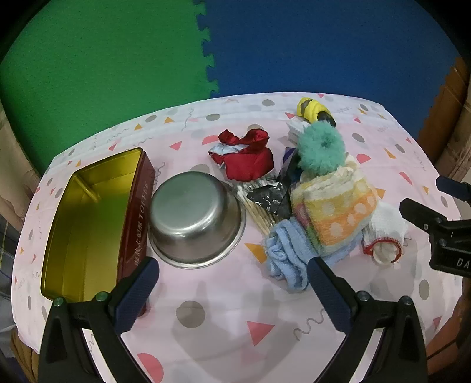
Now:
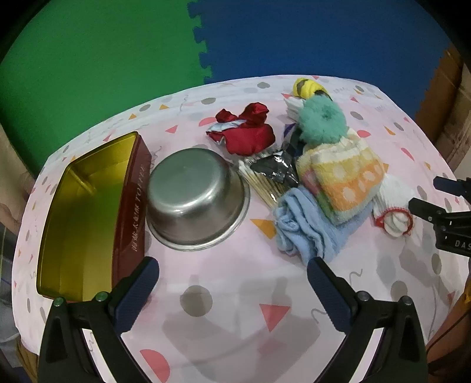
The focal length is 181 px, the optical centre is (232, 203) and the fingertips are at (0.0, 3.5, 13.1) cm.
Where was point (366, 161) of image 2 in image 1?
[360, 192]
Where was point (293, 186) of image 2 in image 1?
[284, 218]
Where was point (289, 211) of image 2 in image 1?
[279, 242]
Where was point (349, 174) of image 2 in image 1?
[338, 210]
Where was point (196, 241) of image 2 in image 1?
[193, 260]
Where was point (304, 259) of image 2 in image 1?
[290, 284]
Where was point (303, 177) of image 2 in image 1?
[295, 209]
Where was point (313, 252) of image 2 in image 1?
[298, 280]
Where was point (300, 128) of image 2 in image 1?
[299, 156]
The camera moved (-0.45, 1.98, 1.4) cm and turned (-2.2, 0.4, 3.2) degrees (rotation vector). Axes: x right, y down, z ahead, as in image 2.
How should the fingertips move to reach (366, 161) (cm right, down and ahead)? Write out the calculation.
Match in image 1: (360, 192)
Lens distortion: too large to triangulate
Depth ≈ 15.4 cm
Right of the camera ≈ 14.7 cm
Down from the camera ≈ -4.6 cm
From the fingertips = (right, down, depth) - fingertips = (14.7, -4.6, 15.4) - (0.0, 3.5, 13.1) = (14.7, -8.1, 2.3) cm
Would closing now pinch that exact spot? no
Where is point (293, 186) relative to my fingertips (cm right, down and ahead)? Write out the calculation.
Match in image 1: (284, 218)
Lens distortion: small
Without the rotation = (284, 218) rotated by (2.2, -0.4, -3.2) degrees = (283, 208)
Shift in y = 208 - 186 = 22 px
Pixels from centre = 208 - 203 = 5 px
Depth = (focal length × move down - pixels from centre × move ahead) / shift = (181 × 1.98 - 5 × 1.4) / 22 = (358.38 - 7) / 22 = 351.38 / 22 = 16.0 cm
Right of the camera ≈ 5.6 cm
Down from the camera ≈ -1.5 cm
From the fingertips = (right, down, depth) - fingertips = (5.6, -1.5, 16.0) - (0.0, 3.5, 13.1) = (5.6, -5.0, 2.9) cm
Would closing now pinch that exact spot? no
